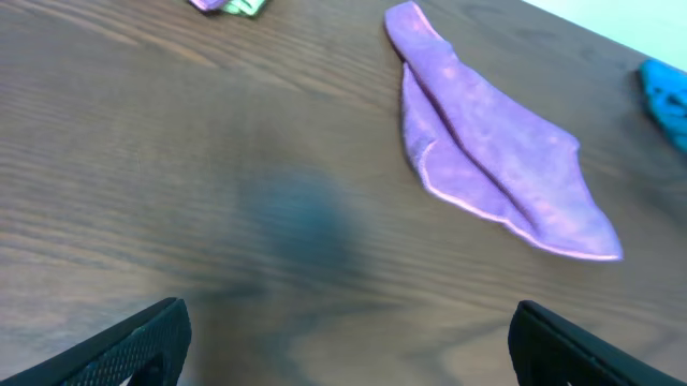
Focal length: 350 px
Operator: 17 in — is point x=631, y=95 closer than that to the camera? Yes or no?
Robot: no
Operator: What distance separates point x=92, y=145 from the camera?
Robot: In camera coordinates, point x=92, y=145 has a depth of 9.1 in.
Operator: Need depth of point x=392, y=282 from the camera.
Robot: The distance between the lens and point x=392, y=282 is 10.3 in.
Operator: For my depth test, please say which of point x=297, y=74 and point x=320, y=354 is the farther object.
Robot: Between point x=297, y=74 and point x=320, y=354, the more distant from the lens is point x=297, y=74.
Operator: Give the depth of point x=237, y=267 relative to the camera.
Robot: The camera sees point x=237, y=267 at a depth of 9.0 in.
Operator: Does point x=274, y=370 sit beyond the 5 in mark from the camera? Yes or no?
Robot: yes
